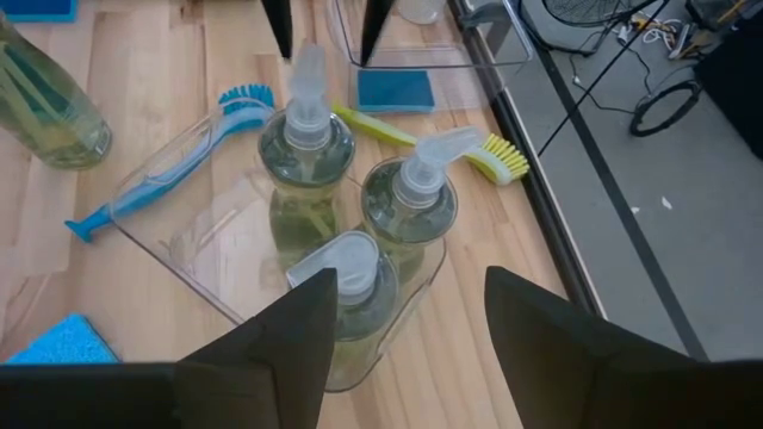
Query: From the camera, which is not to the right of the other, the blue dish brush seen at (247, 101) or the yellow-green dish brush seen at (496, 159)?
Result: the blue dish brush
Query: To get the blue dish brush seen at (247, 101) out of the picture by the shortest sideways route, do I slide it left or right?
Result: left
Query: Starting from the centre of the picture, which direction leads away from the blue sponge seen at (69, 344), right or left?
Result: right
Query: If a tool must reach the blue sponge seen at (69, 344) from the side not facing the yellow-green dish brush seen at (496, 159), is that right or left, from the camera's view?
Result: left
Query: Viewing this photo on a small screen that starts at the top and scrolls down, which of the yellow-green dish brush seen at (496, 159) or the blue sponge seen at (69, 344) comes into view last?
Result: the blue sponge
